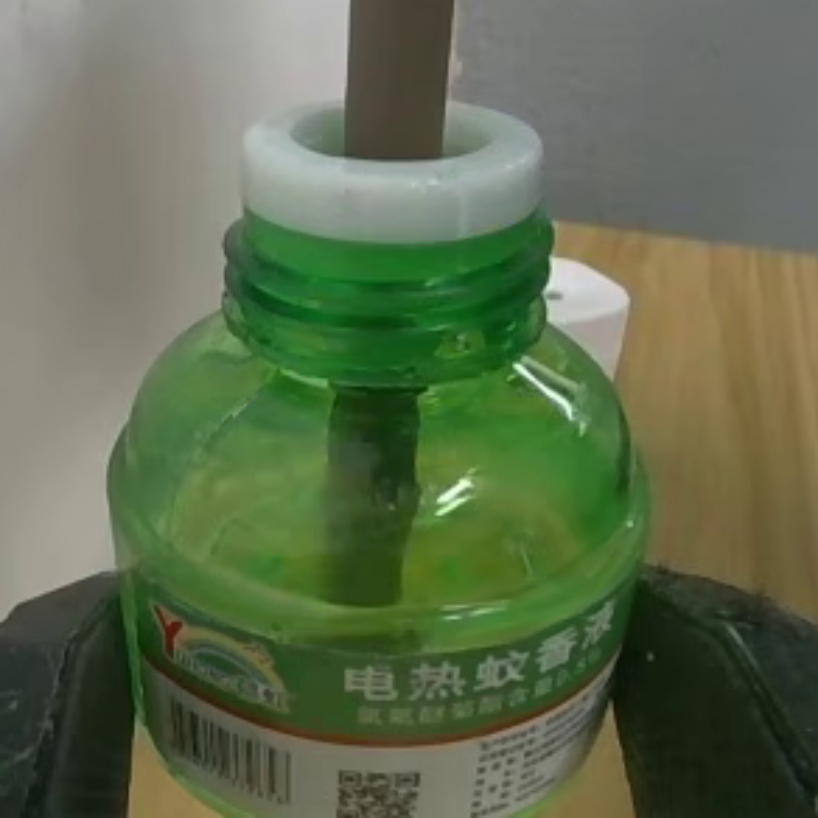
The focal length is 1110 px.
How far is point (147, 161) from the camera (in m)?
0.318
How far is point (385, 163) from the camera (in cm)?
7.2
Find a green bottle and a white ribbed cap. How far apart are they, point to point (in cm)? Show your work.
Green bottle: at (379, 508), depth ~ 7.9 cm
White ribbed cap: at (298, 186), depth ~ 7.3 cm
Offset across the image ~ 2.2 cm
Depth offset = 7.9 - 7.3 = 0.6 cm
Total distance = sqrt(offset across the image**2 + depth offset**2) = sqrt(2.2**2 + 0.6**2) = 2.3 cm
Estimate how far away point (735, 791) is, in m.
0.072
